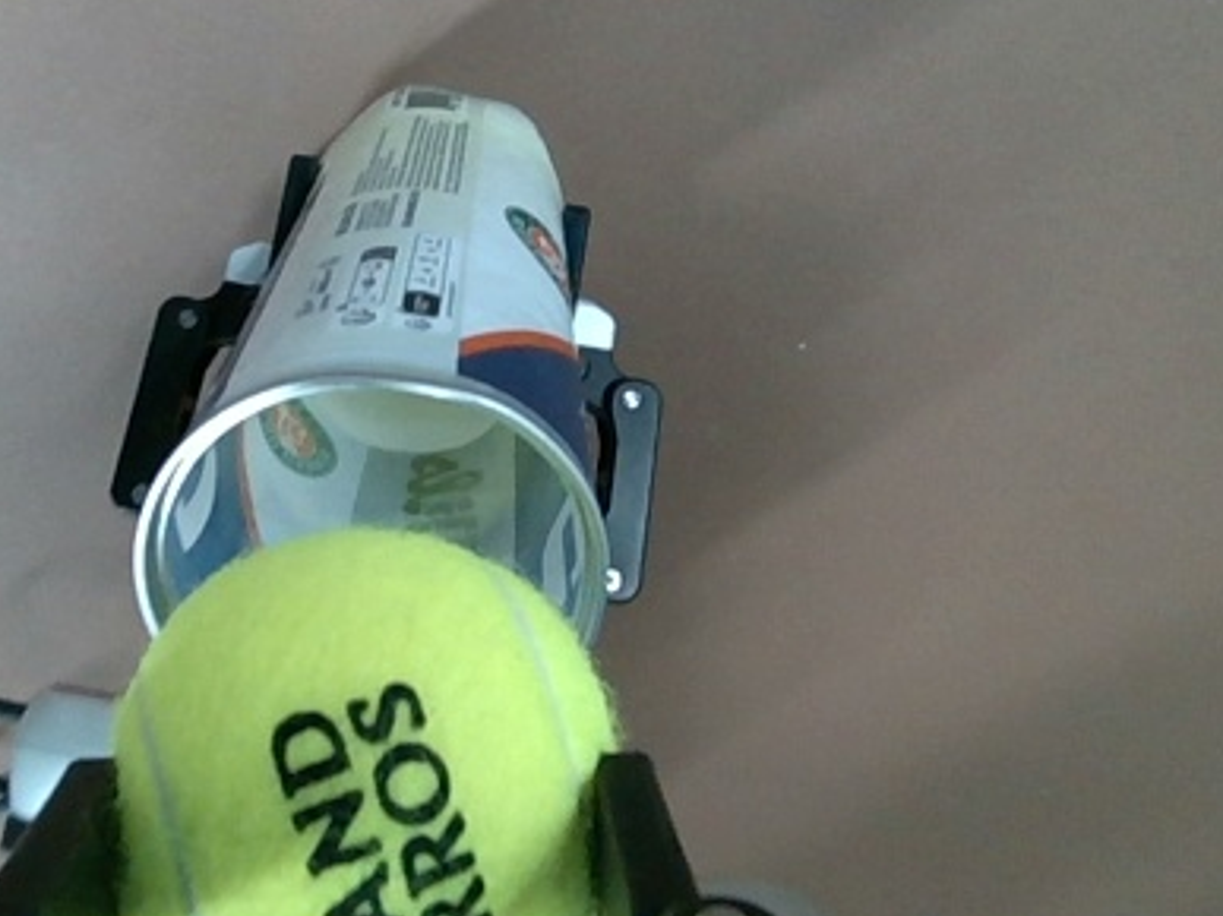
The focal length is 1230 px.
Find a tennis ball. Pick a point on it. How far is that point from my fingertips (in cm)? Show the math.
Where the fingertips would meet: at (359, 807), depth ≈ 16.4 cm
Tennis ball: at (361, 800), depth ≈ 12.9 cm
Ahead = object depth − fingertip depth = 12.9 − 16.4 = -3.5 cm
Right of the fingertips ≈ 0.3 cm
Down from the fingertips ≈ -1.3 cm
Total distance = √(ahead² + right² + down²) = √((-3.5)² + 0.3² + (-1.3)²) = 3.7 cm
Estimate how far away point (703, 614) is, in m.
0.458
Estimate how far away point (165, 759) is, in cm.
13.7
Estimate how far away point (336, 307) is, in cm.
21.0
